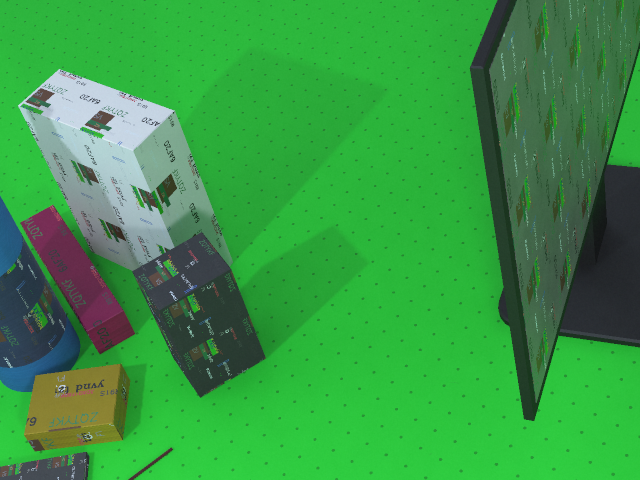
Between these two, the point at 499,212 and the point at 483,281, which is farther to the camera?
the point at 483,281

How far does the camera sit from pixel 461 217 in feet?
4.13

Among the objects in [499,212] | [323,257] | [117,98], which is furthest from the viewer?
[323,257]

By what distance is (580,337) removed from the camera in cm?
112.2

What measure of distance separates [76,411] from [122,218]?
198 millimetres

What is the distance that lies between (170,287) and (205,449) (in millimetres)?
156

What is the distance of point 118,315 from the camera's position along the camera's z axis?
3.991 feet

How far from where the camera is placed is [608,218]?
1.20m

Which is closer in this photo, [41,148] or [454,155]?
[41,148]

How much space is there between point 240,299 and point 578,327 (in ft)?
1.01

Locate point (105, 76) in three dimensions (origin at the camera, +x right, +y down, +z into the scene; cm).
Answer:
(-26.9, -20.5, 155.3)

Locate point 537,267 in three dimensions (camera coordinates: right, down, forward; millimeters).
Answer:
(155, 20, 882)

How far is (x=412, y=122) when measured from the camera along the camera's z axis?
137.4cm

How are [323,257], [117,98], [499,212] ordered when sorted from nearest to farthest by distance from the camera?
[499,212]
[117,98]
[323,257]

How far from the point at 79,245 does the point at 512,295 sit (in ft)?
1.96

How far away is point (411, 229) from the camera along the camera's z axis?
1.26 metres

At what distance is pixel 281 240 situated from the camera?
129.1 cm

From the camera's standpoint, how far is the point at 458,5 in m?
1.50

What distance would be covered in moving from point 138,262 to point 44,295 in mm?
133

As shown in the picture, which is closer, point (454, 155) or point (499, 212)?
point (499, 212)

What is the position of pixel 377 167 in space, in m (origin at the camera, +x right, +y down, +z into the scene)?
(0.062, -0.078, 1.336)

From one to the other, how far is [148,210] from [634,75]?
1.830ft

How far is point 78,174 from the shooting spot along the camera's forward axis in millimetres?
1215
